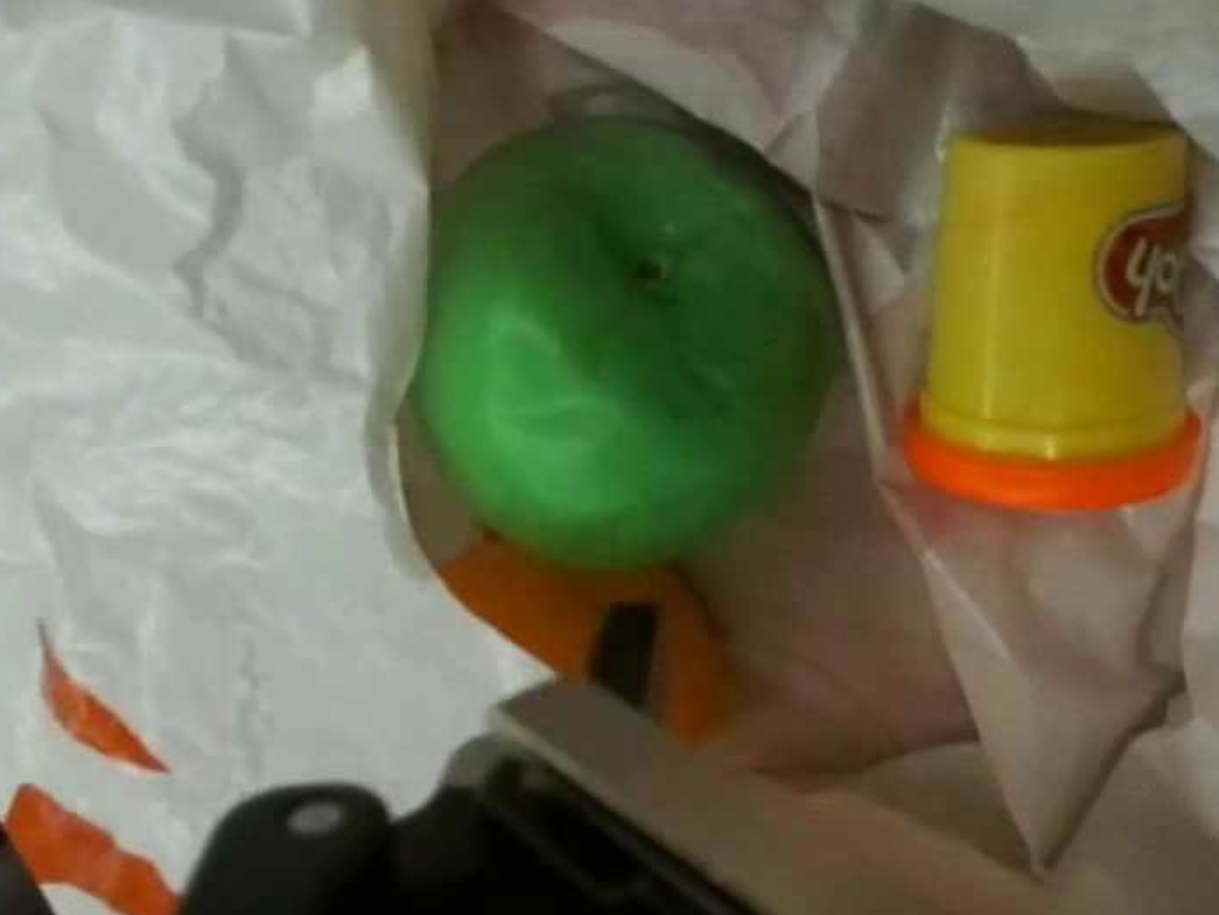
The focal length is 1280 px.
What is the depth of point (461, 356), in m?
0.192
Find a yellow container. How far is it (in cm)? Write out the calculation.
Location: (1044, 302)
Endpoints: (934, 314), (1179, 314)
Apparent size = 1179 - 934 = 245 px
True size ≈ 3.7 cm
Distance from the camera = focal length * true size / apparent size = 1280 * 3.7 / 245 = 19.3 cm
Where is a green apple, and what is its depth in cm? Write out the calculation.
Location: (627, 340)
Endpoints: (601, 569), (660, 118)
Apparent size = sqrt((660 - 601)^2 + (569 - 118)^2) = 455 px
True size ≈ 7.3 cm
Distance from the camera = focal length * true size / apparent size = 1280 * 7.3 / 455 = 20.5 cm
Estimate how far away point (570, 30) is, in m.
0.213
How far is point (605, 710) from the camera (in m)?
0.119
